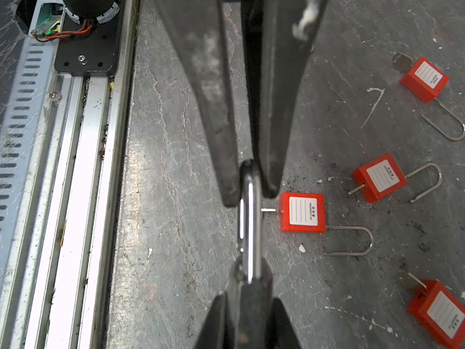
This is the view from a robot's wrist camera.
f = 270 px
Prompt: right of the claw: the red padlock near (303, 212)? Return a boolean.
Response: True

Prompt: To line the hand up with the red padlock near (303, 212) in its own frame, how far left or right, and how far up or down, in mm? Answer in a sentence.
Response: The in-plane displacement from the gripper axis to the red padlock near (303, 212) amounts to 61 millimetres to the right and 91 millimetres down.

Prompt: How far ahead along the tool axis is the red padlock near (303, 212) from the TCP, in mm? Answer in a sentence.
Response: The approach depth from the fingertips to the red padlock near (303, 212) is about 167 millimetres.

